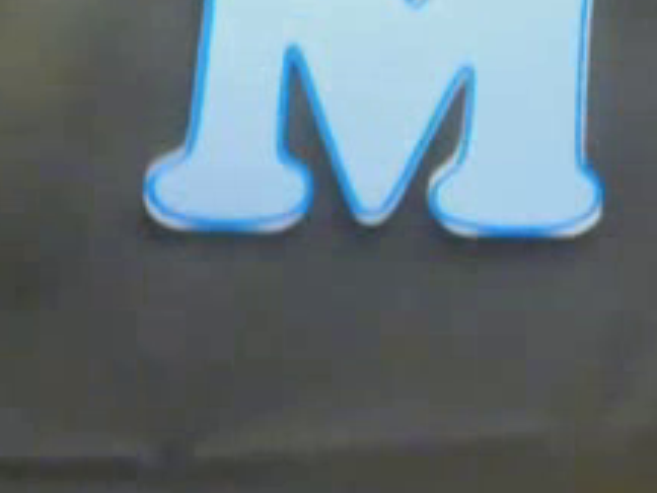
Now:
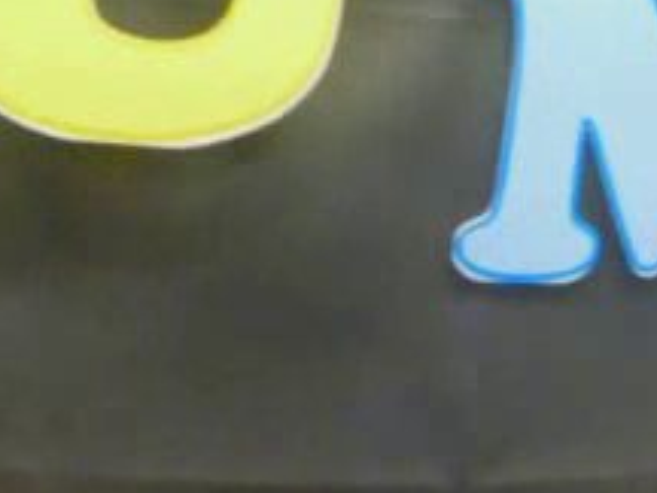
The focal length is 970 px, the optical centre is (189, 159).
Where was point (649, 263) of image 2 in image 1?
[372, 207]
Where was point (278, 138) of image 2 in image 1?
out of view
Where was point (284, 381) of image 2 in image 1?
out of view
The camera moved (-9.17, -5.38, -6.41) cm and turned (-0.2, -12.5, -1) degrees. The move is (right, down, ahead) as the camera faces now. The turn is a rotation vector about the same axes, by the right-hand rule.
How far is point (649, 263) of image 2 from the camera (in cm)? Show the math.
Match in image 1: (372, 207)
Lens distortion: too large to triangulate
Depth by eye ~ 69.7 cm
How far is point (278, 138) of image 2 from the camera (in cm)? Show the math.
Match in image 1: out of view, so can't triangulate
Depth by eye ~ 70.0 cm
